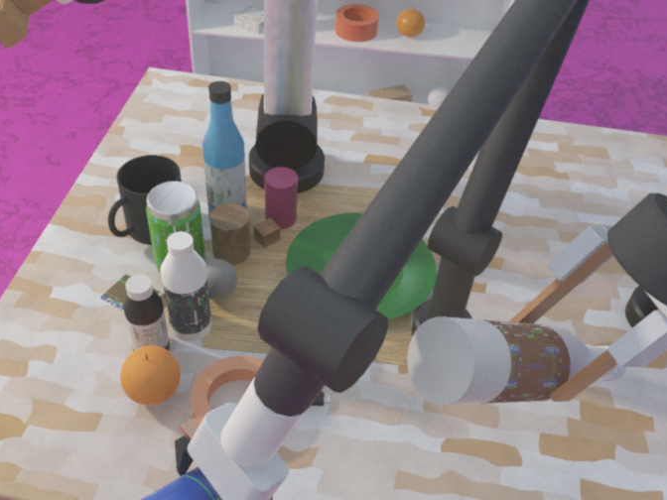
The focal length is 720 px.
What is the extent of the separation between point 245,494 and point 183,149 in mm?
795

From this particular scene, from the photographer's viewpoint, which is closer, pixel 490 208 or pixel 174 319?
pixel 490 208

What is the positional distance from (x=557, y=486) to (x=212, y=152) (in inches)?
24.07

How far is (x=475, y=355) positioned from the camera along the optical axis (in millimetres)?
479

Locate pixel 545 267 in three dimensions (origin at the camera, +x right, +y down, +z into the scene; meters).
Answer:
(0.314, 0.026, 1.083)

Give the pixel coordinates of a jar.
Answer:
[174, 216]

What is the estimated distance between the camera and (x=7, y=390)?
880 mm

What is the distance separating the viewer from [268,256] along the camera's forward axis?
1065 millimetres

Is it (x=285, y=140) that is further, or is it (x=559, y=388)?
(x=285, y=140)

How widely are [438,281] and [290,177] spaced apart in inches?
11.64

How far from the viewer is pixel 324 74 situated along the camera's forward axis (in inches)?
83.68

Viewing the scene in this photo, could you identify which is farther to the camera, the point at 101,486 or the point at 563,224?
the point at 563,224

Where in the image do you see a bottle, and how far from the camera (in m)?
(223, 152), 1.002 m

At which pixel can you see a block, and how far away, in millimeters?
[266, 232], 1063 millimeters

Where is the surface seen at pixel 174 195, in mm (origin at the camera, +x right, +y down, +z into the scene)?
(-212, -72, 957)

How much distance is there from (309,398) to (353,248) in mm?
108

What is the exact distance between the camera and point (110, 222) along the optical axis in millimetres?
1009

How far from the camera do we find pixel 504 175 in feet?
2.586

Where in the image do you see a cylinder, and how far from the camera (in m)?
[230,233], 1.004 m

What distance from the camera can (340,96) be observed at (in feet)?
4.501

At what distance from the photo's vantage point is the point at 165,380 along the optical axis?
2.766 feet
